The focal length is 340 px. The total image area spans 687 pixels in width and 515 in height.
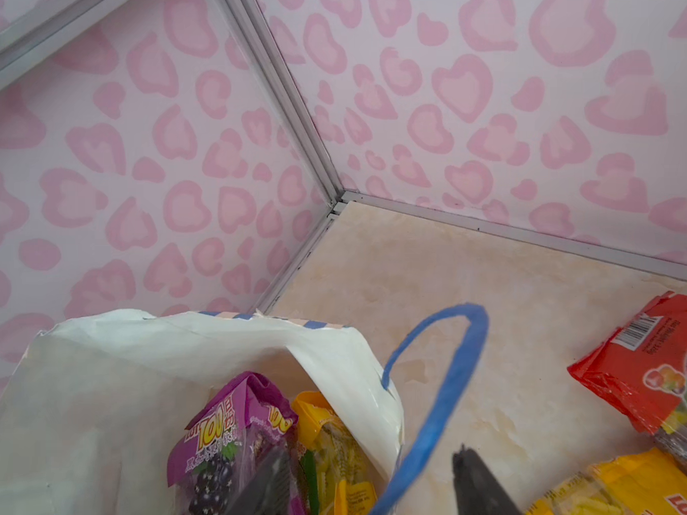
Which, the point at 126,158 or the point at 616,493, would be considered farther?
the point at 126,158

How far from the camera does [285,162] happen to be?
63.3cm

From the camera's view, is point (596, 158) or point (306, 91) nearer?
point (596, 158)

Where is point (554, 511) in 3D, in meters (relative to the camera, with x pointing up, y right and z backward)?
(-0.194, 0.173, -0.257)

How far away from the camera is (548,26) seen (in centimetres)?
30.7

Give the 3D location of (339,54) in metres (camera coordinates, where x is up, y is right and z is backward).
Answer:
(0.254, -0.003, -0.473)

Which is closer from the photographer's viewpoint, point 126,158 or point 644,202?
point 644,202

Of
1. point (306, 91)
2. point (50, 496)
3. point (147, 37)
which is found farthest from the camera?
point (306, 91)

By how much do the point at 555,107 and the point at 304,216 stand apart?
0.47 meters

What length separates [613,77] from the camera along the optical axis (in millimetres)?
301

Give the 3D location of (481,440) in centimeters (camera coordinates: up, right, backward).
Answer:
(-18.2, 14.7, -34.3)

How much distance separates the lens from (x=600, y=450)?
0.30m

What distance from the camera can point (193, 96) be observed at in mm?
495

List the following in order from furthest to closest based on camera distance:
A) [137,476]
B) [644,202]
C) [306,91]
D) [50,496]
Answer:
[306,91] > [644,202] > [137,476] > [50,496]

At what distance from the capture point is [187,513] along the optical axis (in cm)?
28.9

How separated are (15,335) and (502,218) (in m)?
0.64

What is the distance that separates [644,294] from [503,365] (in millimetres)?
176

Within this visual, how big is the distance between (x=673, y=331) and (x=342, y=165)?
0.53 meters

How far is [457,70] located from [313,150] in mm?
311

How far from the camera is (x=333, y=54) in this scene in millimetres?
480

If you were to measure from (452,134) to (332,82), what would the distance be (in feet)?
0.64

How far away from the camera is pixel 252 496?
0.08 m

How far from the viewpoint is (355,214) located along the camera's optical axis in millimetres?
631
